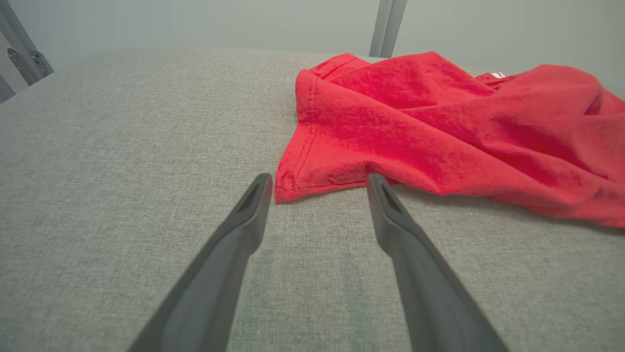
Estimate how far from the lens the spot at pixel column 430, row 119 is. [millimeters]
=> 183 millimetres.
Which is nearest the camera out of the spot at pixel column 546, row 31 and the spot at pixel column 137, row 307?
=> The spot at pixel column 137, row 307.
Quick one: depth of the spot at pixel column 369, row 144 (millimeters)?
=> 178 millimetres.
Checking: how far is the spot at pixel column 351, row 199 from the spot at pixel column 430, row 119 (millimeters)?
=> 91 millimetres.
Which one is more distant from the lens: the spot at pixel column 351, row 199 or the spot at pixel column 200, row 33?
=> The spot at pixel column 200, row 33.
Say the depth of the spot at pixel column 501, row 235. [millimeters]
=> 147 millimetres.
